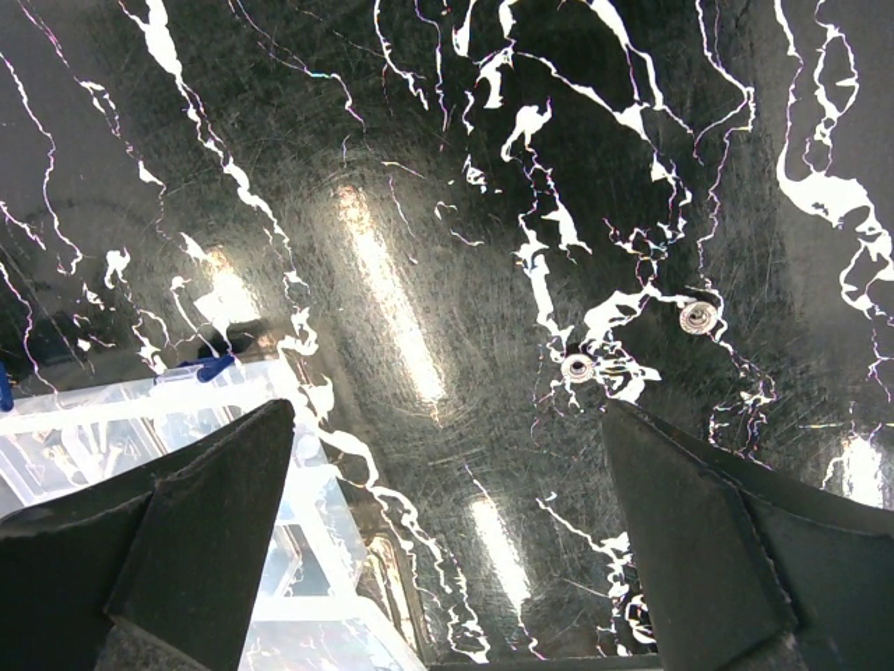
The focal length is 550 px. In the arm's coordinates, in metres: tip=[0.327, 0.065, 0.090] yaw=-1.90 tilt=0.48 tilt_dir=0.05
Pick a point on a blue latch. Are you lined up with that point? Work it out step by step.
Blue latch: at (7, 401)
Where the gripper would land: (486, 305)
Error right in the picture ≈ -0.231 m
Error up in the picture ≈ -0.056 m
Picture right, in the arm's axes = (cos(yaw), sin(yaw)) = (cos(-1.90), sin(-1.90)) = (-0.323, -0.946)
Picture up, in the arm's axes = (-sin(yaw), cos(yaw)) = (0.946, -0.323)
Move = error right · picture right + error up · picture up = -0.231 · (-0.323, -0.946) + (-0.056) · (0.946, -0.323) = (0.022, 0.237) m
Goal = tip + move = (0.327, 0.065) + (0.022, 0.237) = (0.349, 0.302) m
Distance to move = √(0.022² + 0.237²) = 0.238 m
Lined up (within 0.02 m)? 0.238 ≥ 0.02, so no
